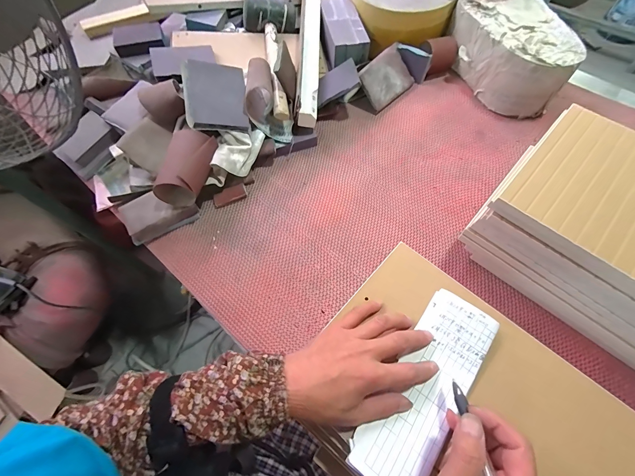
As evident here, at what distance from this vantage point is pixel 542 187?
0.550m

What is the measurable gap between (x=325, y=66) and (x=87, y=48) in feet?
1.860

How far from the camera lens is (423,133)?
60.2cm

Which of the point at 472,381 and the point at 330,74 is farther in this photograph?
the point at 330,74

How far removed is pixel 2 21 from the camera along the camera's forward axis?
65.3 centimetres

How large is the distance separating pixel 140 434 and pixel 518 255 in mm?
492

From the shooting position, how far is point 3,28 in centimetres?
68.3

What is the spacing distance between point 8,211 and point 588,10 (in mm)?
2980

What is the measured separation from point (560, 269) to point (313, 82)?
0.510 metres

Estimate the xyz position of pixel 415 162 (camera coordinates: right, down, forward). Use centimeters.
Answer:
(19.6, -15.2, 58.0)

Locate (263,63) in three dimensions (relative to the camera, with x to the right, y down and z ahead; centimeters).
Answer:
(-10.1, -32.8, 54.4)

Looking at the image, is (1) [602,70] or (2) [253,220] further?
(1) [602,70]

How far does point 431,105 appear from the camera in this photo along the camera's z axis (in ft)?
2.073

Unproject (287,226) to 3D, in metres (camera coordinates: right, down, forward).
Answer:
(-0.056, -0.022, 0.536)

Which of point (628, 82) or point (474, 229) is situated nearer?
point (474, 229)

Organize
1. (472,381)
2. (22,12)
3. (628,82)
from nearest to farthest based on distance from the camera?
(472,381) → (22,12) → (628,82)

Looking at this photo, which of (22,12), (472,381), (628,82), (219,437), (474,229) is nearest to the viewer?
(219,437)

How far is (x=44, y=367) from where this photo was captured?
2.589ft

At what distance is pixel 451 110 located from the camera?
24.59 inches

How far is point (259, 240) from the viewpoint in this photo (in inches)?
20.60

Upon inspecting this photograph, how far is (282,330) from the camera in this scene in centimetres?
44.3

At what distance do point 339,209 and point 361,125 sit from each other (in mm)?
202

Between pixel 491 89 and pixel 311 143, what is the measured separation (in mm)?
387
